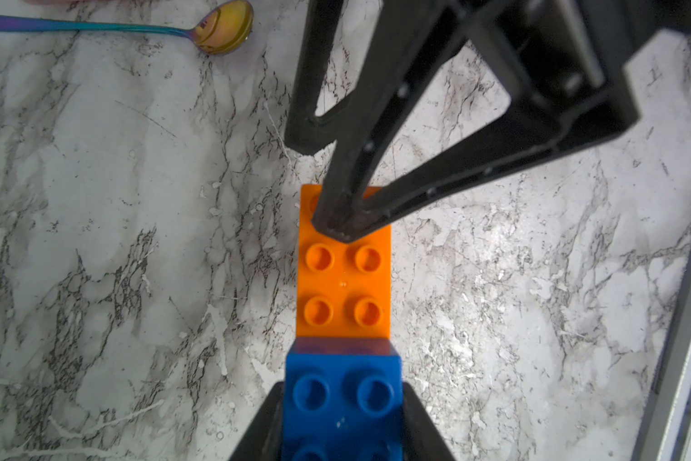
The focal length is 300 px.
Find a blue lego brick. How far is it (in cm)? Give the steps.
Location: (343, 382)
Edge pixels: (283, 411), (401, 413)
Size in the image = √((401 − 283)² + (413 − 411)²) = 118 px
Physical size ≈ 3.0 cm
Distance from the camera = focal length × physical size / size in the image = 300 × 3.0 / 118 = 7.6 cm
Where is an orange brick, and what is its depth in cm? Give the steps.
Location: (343, 273)
Edge pixels: (298, 260), (390, 262)
Size in the image = √((390 − 298)² + (262 − 260)²) = 92 px
Physical size ≈ 3.0 cm
Distance from the camera = focal length × physical size / size in the image = 300 × 3.0 / 92 = 9.8 cm
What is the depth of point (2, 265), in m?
0.21
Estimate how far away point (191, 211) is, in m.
0.22
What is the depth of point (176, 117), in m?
0.22
